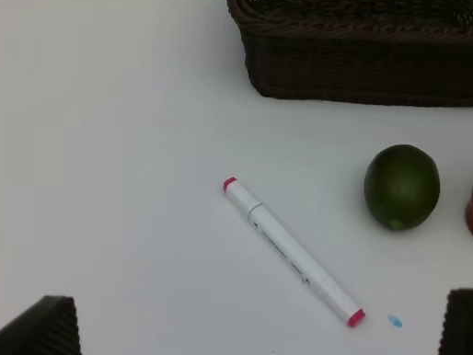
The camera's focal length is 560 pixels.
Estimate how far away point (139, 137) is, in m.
0.516
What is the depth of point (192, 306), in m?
0.417
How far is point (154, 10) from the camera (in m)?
0.638
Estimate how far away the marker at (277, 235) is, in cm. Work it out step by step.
Actual size ≈ 15.8 cm
Edges: (226, 181), (358, 322)
Size in pixels = √((358 − 226)² + (322 − 181)²) = 193 px
Depth = focal length × actual size ÷ size in pixels = 560 × 15.8 ÷ 193 = 45.8 cm
